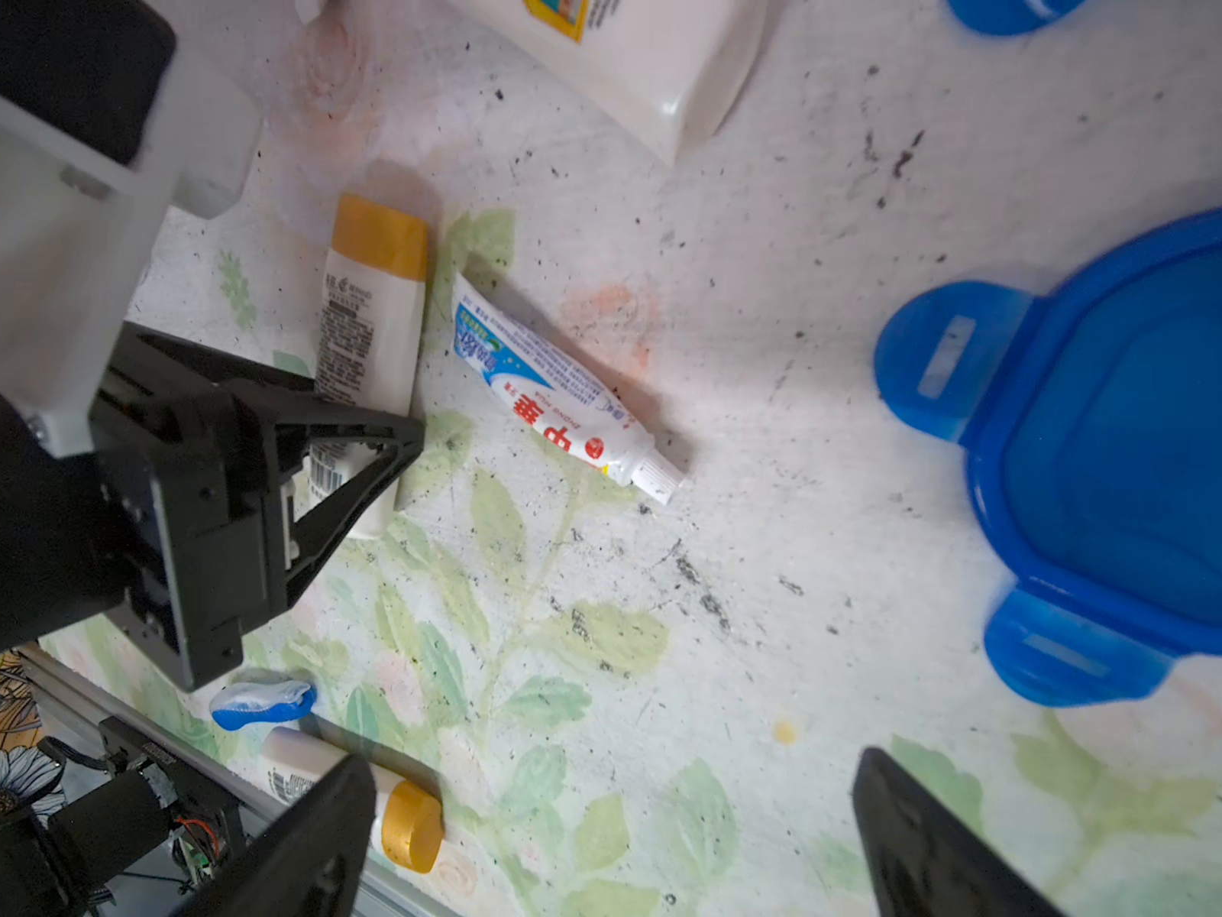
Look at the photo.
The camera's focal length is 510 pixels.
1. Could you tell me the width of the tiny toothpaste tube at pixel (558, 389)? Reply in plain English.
The span of the tiny toothpaste tube at pixel (558, 389) from edge to edge is 26 millimetres.
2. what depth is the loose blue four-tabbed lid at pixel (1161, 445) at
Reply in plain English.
Looking through the camera, the loose blue four-tabbed lid at pixel (1161, 445) is about 111 millimetres away.
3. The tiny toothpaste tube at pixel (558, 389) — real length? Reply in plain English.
A ruler laid along the tiny toothpaste tube at pixel (558, 389) would read about 96 millimetres.
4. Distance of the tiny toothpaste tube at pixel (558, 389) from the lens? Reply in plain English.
Seen from the camera, the tiny toothpaste tube at pixel (558, 389) lies at a depth of 168 millimetres.
